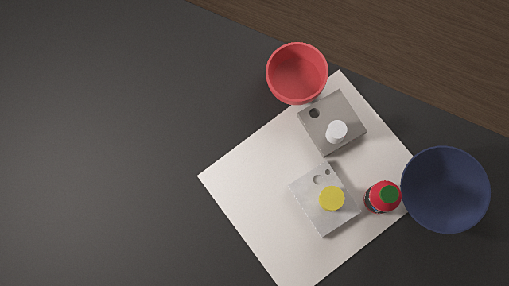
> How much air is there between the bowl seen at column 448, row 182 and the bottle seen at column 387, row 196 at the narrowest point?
0.005 metres.
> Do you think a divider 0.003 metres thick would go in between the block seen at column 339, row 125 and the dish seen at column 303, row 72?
Yes.
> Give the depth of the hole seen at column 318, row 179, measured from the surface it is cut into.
0.004 metres.
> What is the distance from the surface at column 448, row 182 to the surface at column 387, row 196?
0.177 metres.
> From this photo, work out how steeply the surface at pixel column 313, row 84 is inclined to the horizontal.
0 deg.
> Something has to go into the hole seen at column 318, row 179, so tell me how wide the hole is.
0.019 metres.
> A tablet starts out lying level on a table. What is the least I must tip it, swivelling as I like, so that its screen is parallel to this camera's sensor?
12 deg.
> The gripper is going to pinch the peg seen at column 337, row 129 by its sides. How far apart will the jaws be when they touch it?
0.035 metres.
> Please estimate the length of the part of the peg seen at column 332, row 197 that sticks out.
0.036 metres.
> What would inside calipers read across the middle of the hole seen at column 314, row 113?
0.020 metres.
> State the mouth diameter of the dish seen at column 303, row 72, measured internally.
0.111 metres.
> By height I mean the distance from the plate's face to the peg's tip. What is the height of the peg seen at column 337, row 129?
0.048 metres.
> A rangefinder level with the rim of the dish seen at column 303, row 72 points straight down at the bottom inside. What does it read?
0.051 metres.
